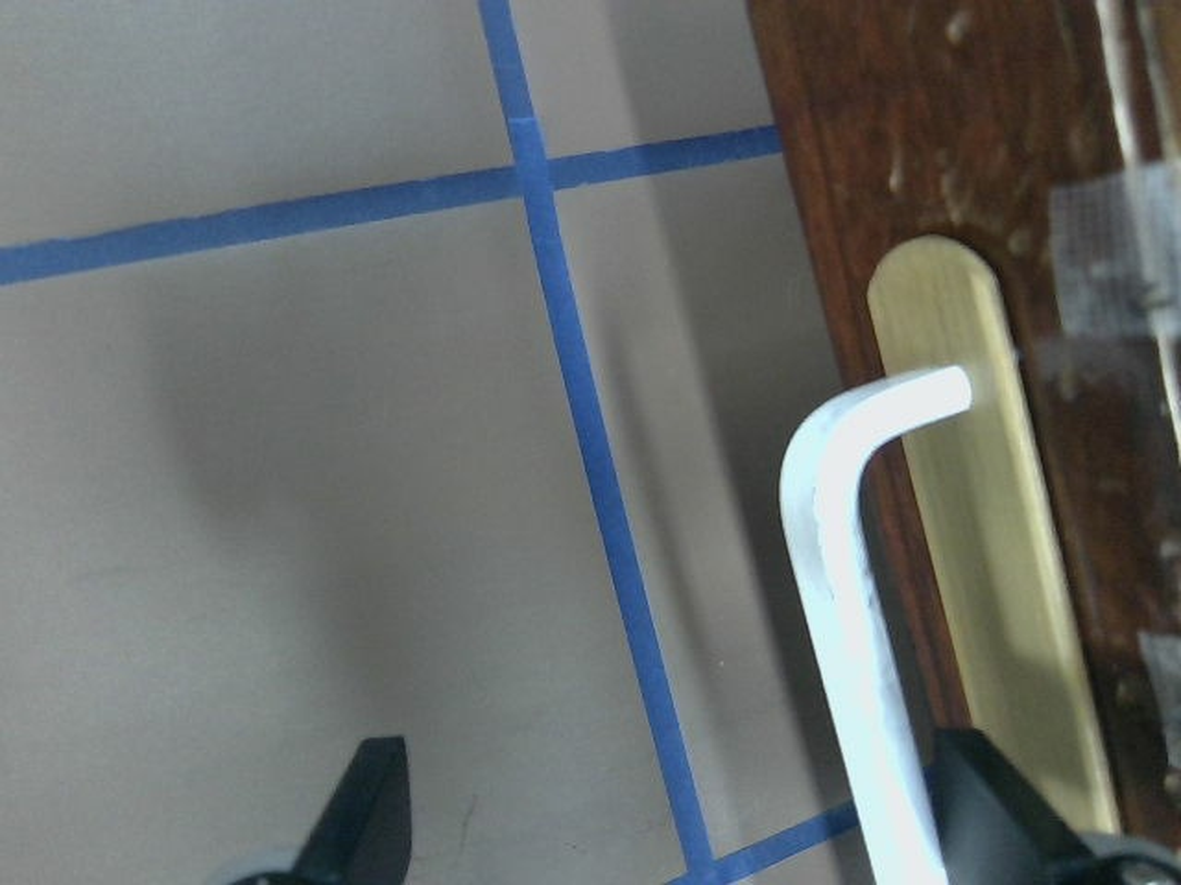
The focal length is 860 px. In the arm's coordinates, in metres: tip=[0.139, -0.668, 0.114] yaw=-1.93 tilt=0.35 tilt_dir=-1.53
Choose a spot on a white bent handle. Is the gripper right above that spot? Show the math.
White bent handle: at (831, 450)
Spot straight below the gripper: (520, 635)
Offset right in the image ≈ 0.008 m
Offset up in the image ≈ 0.055 m
Image right, in the arm's axes = (cos(yaw), sin(yaw)) = (cos(-1.93), sin(-1.93)) = (-0.352, -0.936)
Image up, in the arm's axes = (-sin(yaw), cos(yaw)) = (0.936, -0.352)
Move = offset right × image right + offset up × image up = 0.008 × (-0.352, -0.936) + 0.055 × (0.936, -0.352) = (0.049, -0.027) m
New position = tip + move = (0.139, -0.668) + (0.049, -0.027) = (0.188, -0.695) m
Length of the move = √(0.049² + (-0.027)²) = 0.056 m
Lined up (within 0.02 m)? 0.056 ≥ 0.02, so no
